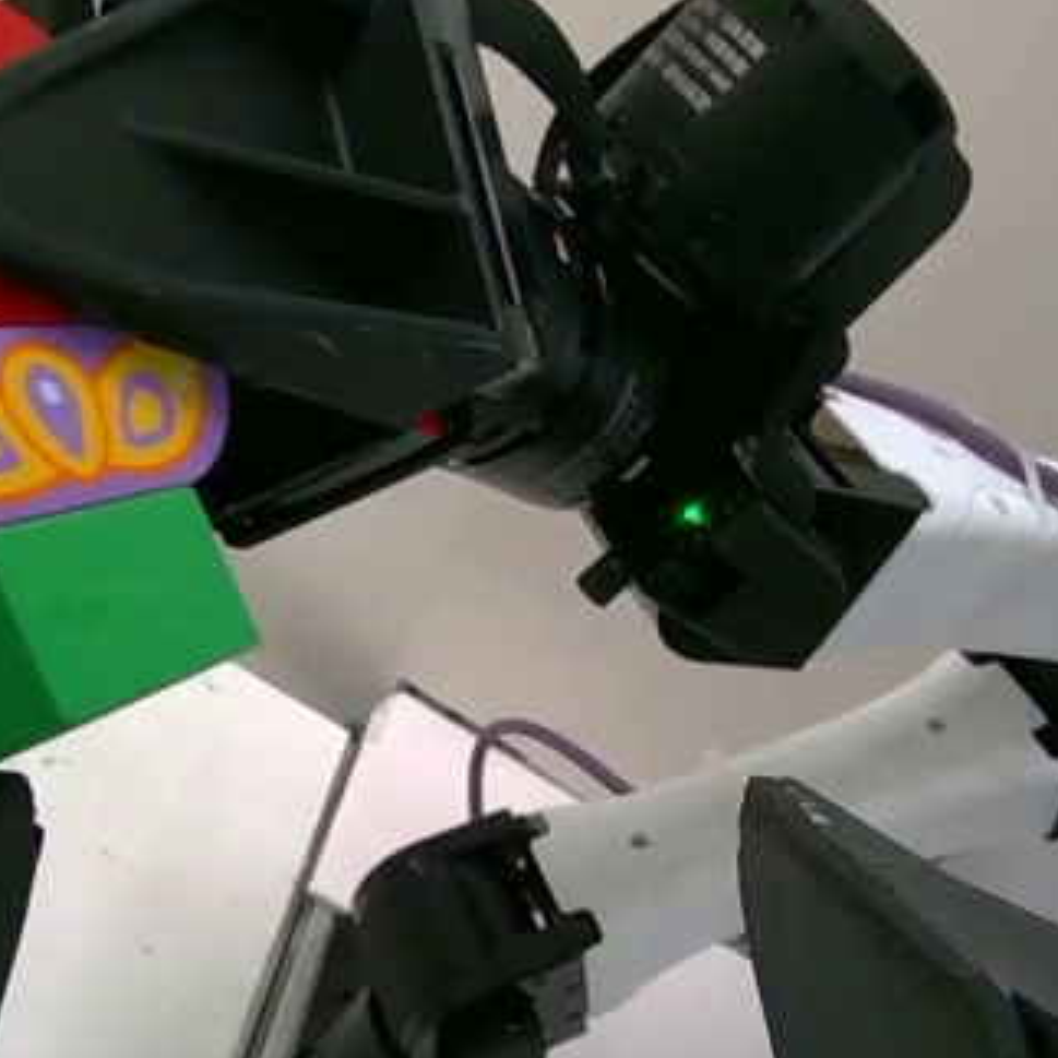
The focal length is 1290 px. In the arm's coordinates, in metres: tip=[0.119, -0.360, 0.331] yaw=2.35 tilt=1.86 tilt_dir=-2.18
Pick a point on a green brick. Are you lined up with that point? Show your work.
Green brick: pixel (50, 620)
Going straight down, the gripper lands: below the picture
Offset right in the picture: about -0.042 m
Offset up in the picture: about -0.018 m (measured parallel to the ground, though from here the point appears above the landing spot)
Picture right, in the arm's axes = (cos(yaw), sin(yaw)) = (cos(2.35), sin(2.35)) = (-0.703, 0.711)
Picture up, in the arm's axes = (-sin(yaw), cos(yaw)) = (-0.711, -0.703)
Move = offset right * picture right + offset up * picture up = -0.042 * (-0.703, 0.711) + (-0.018) * (-0.711, -0.703) = (0.042, -0.017) m
Target = tip + move = (0.119, -0.360) + (0.042, -0.017) = (0.161, -0.377) m
Length of the move = sqrt(0.042^2 + (-0.017)^2) = 0.045 m
Lined up (within 0.02 m)? 0.045 >= 0.02, so no
